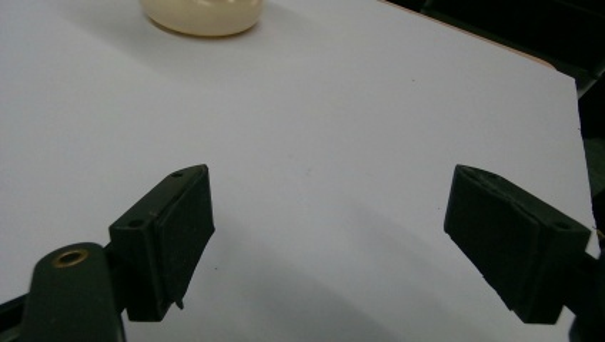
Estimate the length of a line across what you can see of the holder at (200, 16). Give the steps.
Real span ≈ 8.7 cm
Edges: (149, 18), (258, 18)
Span in the image = 258 - 149 = 109 px
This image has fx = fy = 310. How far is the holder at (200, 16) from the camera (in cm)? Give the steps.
Distance = focal length × real span / span in the image = 310 × 8.7 / 109 = 24.7 cm
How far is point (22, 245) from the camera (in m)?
0.120
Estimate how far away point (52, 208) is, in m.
0.132
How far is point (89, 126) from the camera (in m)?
0.166
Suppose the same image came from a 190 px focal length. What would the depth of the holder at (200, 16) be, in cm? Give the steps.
Distance = focal length × real span / span in the image = 190 × 8.7 / 109 = 15.2 cm
